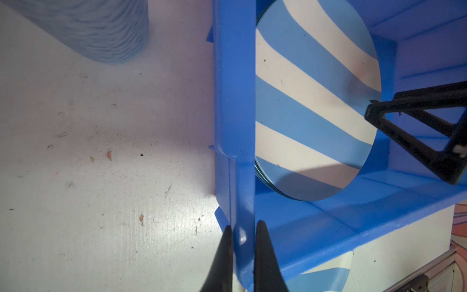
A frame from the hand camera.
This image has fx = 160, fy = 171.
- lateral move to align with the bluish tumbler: 0.069 metres left
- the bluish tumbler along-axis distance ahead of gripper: 0.043 metres
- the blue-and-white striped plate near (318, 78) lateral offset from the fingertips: 0.089 metres right
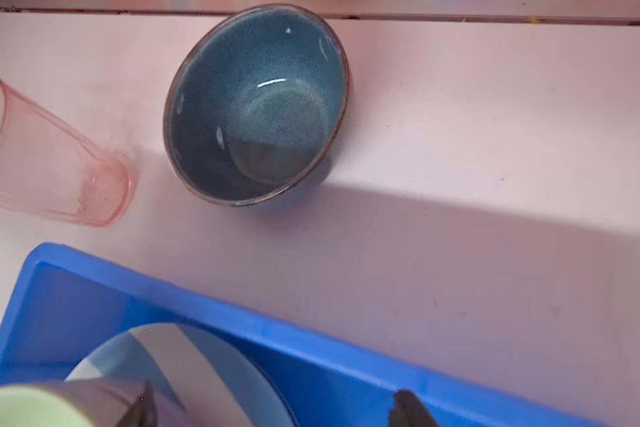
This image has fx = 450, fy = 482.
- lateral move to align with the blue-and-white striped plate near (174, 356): 0.063 metres left
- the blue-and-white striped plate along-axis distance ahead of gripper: 0.146 metres
